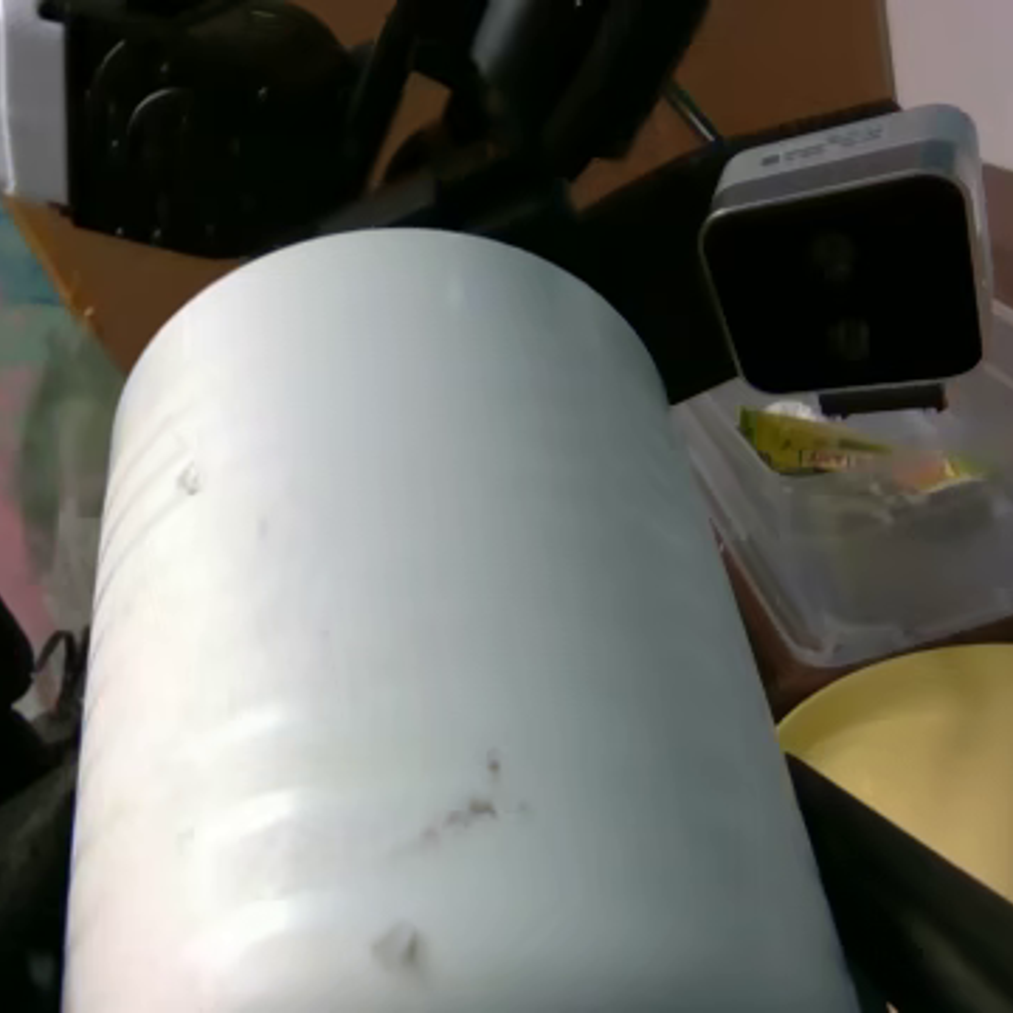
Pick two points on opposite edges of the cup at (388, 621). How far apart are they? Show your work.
Actual span ≈ 6.4 cm
Endpoints: (94, 621), (738, 621)
Span in pixels = 738 − 94 = 644 px
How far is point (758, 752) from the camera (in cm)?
7.9
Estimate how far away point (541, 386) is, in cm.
9.2
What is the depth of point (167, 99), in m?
0.222
